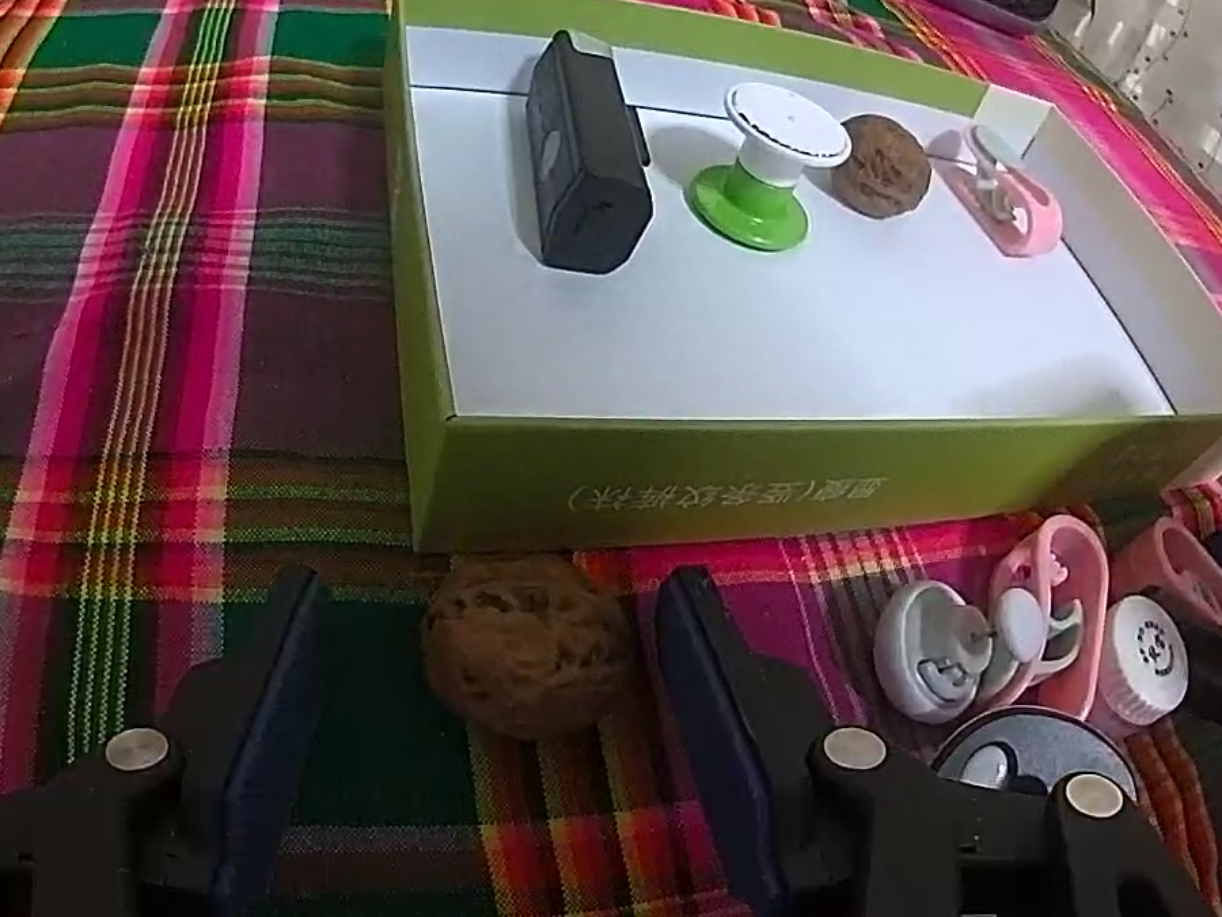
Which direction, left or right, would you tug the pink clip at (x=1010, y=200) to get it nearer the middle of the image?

Left.

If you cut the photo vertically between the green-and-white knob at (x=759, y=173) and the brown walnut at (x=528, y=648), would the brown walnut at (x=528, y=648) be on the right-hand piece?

No.

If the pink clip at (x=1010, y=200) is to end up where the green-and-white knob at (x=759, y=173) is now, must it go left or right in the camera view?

Left.

